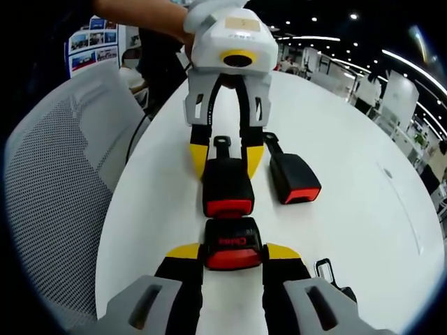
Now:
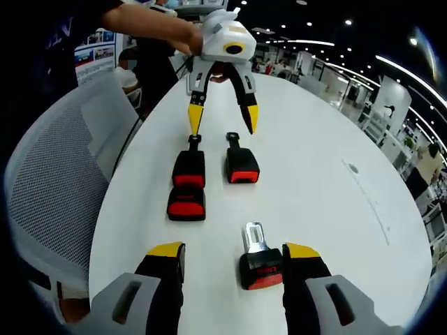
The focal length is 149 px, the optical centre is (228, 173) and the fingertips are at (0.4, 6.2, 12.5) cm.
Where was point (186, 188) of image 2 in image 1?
[225, 218]
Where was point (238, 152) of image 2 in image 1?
[285, 160]
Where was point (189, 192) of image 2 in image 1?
[234, 229]
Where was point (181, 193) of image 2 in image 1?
[224, 233]
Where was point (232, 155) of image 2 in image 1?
[281, 165]
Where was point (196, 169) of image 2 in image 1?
[235, 188]
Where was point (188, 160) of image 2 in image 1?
[222, 177]
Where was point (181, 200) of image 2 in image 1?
[228, 247]
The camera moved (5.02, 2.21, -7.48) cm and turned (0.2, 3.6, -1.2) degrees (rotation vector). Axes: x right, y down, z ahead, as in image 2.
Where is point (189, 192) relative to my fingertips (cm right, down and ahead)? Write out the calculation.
Match in image 1: (234, 229)
Lens distortion: small
With the camera's turn undone = (234, 229) rotated by (-0.2, -3.6, 1.2) degrees = (223, 230)
Shift in y = 230 - 192 = 38 px
Pixels from centre = 230 - 173 = 57 px
Depth = (focal length × move down - pixels from centre × move ahead) / shift = (149 × 2.21 - 57 × (-7.48)) / 38 = (329.29 - (-426.36)) / 38 = 755.65 / 38 = 19.9 cm
Right of the camera ≈ -5.3 cm
Down from the camera ≈ 2.7 cm
From the fingertips = (right, down, depth) - fingertips = (-5.3, 2.7, 19.9) - (0.4, 6.2, 12.5) = (-5.7, -3.5, 7.4) cm
If I closed now, would that point be between the fingertips? no
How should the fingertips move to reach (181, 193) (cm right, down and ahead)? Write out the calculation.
Match in image 1: (224, 233)
Lens distortion: small
With the camera's turn undone = (224, 233) rotated by (-0.2, -3.6, 1.2) degrees = (213, 234)
Shift in y = 234 - 193 = 41 px
Pixels from centre = 234 - 173 = 61 px
Depth = (focal length × move down - pixels from centre × move ahead) / shift = (149 × 2.21 - 61 × (-7.48)) / 41 = (329.29 - (-456.28)) / 41 = 785.57 / 41 = 19.2 cm
Right of the camera ≈ -6.2 cm
Down from the camera ≈ 2.7 cm
From the fingertips = (right, down, depth) - fingertips = (-6.2, 2.7, 19.2) - (0.4, 6.2, 12.5) = (-6.6, -3.5, 6.7) cm
If I closed now, would that point be between the fingertips? no
